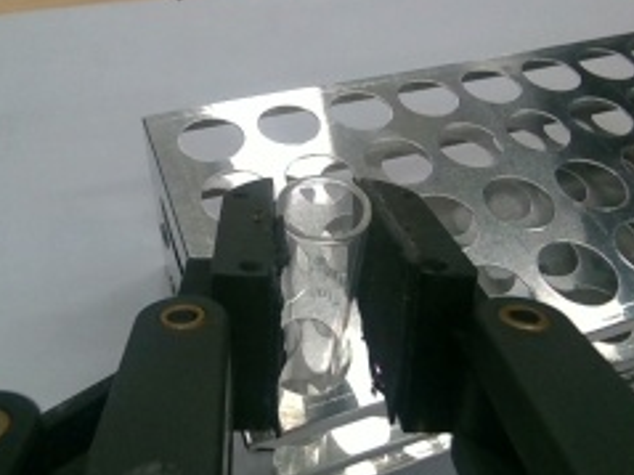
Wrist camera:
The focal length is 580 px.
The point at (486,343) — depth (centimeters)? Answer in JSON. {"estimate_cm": 7.4}
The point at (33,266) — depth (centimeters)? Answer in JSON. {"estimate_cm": 21.5}
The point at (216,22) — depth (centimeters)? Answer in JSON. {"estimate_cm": 34.0}
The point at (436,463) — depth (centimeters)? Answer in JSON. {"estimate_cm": 18.5}
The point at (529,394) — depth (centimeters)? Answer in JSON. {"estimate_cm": 6.4}
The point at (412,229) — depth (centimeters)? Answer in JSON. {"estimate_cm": 9.2}
